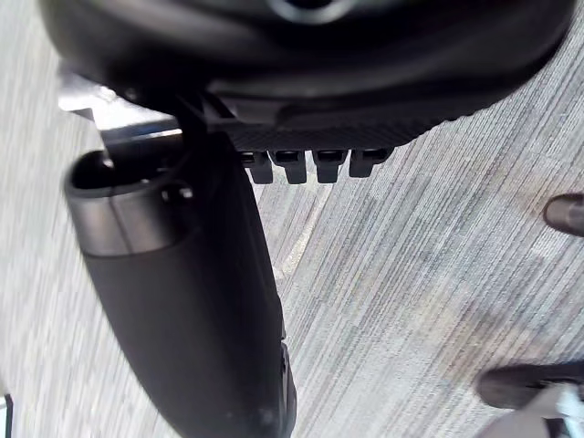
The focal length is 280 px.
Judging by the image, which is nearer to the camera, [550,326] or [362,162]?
[362,162]

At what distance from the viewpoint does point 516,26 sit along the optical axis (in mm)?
40

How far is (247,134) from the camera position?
0.066 meters

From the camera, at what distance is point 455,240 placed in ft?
1.621

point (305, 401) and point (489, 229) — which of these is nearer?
point (489, 229)

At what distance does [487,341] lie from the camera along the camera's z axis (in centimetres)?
47.3

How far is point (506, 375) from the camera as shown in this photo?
0.461m

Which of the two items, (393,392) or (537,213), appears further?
(393,392)

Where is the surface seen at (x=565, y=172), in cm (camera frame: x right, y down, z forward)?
(41.7, -8.1, 42.1)

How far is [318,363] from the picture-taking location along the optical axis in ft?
2.069

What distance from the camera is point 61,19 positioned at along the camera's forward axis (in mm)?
37

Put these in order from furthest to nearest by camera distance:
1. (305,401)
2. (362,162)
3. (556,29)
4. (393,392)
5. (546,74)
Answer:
(305,401), (393,392), (546,74), (362,162), (556,29)

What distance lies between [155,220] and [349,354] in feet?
2.089

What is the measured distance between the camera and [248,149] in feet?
0.244

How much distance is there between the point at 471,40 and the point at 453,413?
648 mm

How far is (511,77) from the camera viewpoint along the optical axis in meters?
0.048

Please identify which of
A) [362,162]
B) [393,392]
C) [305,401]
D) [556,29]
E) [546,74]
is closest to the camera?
[556,29]

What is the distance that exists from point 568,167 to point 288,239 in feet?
1.722

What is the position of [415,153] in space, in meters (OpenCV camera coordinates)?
(0.225, -0.134, 0.525)

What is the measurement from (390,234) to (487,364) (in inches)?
10.86

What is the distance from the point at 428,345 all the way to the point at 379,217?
0.851 ft

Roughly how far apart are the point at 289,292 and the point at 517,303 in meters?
0.443

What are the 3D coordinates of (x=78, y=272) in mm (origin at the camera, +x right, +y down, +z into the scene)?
(-1044, 231, 1295)
